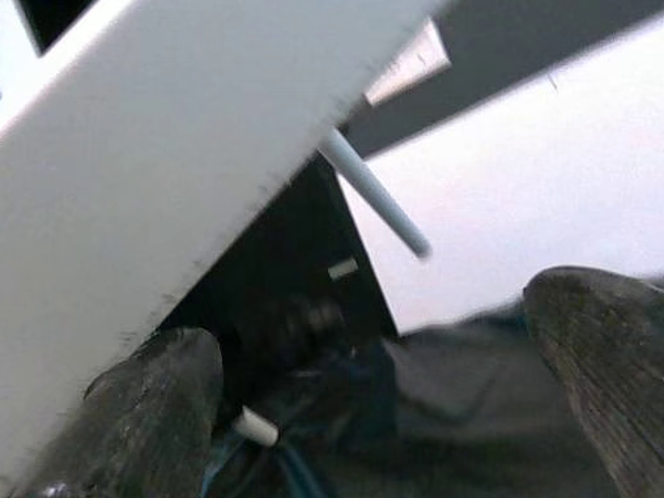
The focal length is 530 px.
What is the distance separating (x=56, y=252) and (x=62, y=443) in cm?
2.8

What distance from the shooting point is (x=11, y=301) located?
75mm

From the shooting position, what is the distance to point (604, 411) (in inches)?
3.03

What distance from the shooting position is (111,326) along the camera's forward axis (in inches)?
3.06

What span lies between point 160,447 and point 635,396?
6.4 centimetres

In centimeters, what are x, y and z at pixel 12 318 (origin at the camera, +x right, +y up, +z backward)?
(-4.6, -1.0, -7.5)

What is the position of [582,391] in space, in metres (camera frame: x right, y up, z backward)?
(0.040, -0.023, -0.084)

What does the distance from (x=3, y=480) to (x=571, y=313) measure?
0.090 m

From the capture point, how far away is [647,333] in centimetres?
7.1

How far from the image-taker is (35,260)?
0.251 feet

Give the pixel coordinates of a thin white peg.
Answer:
(374, 194)

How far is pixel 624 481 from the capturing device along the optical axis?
7.3 centimetres

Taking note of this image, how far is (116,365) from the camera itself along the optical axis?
8.1 centimetres

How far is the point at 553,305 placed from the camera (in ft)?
0.307

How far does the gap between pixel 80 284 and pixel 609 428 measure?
0.080 metres
